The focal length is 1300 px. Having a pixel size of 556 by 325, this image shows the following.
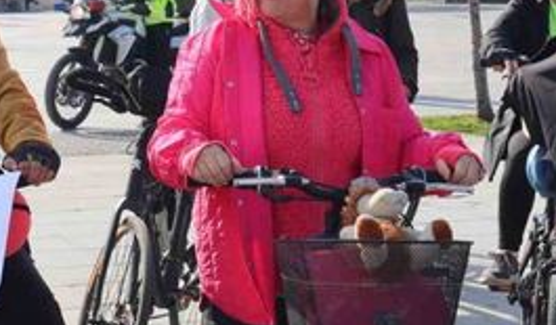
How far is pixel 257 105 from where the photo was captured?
3241mm

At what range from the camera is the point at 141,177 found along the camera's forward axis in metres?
4.99

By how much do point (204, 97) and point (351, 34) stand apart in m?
0.42

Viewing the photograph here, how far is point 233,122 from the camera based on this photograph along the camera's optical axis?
10.6 feet

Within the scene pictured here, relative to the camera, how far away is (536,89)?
205 inches

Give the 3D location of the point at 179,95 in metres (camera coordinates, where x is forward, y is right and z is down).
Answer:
(3.31, -0.25, -0.17)

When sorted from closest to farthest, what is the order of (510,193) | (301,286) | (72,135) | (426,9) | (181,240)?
(301,286) < (181,240) < (510,193) < (72,135) < (426,9)

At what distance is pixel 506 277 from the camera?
226 inches

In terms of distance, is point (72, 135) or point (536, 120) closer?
point (536, 120)

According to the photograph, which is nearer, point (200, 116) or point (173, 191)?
point (200, 116)

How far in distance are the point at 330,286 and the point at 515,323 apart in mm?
4056

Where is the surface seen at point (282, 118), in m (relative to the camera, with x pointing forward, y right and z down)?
(3.27, 0.01, -0.11)

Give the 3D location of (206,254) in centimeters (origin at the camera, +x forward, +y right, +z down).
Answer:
(329, -18, 23)

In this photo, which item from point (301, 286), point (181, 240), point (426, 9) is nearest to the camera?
point (301, 286)

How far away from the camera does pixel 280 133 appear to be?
129 inches

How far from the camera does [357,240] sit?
8.88 ft

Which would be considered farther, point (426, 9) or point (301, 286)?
point (426, 9)

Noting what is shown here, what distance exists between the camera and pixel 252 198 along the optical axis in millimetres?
3237

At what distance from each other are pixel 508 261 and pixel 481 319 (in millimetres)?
949

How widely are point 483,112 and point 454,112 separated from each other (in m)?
0.84

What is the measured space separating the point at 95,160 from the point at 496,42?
6166 millimetres

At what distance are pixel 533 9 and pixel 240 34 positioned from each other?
9.14 ft

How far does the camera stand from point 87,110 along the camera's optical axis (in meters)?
13.4
